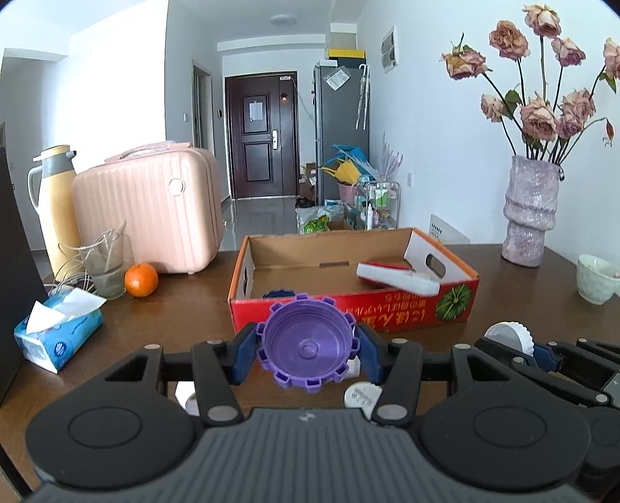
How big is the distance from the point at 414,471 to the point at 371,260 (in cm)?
53.1

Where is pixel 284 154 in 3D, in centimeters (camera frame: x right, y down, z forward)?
(-39.0, -166.3, 446.2)

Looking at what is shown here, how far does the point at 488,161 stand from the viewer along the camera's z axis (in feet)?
3.061

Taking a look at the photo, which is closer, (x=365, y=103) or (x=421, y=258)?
(x=421, y=258)

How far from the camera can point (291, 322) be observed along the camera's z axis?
151 mm

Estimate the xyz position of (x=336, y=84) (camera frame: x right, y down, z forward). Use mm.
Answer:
(282, -1768, 2572)

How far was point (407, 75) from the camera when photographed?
157.9cm

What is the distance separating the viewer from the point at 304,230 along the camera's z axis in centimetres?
264.6

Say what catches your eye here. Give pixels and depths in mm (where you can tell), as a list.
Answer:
- purple toothed cap (309,347): 144 mm
- red cardboard box (349,307)
- brown table (163,321): 389 mm

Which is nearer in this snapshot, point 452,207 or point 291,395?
point 291,395

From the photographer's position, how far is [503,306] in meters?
0.393

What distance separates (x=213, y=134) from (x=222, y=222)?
3647 mm

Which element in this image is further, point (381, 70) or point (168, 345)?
point (381, 70)

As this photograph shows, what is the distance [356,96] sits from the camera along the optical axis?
2.624 metres

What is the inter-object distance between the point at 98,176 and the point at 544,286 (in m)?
0.885

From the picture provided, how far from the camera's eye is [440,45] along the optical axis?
1069mm

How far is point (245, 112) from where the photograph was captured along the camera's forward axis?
414.8 centimetres

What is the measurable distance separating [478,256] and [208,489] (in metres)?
0.679
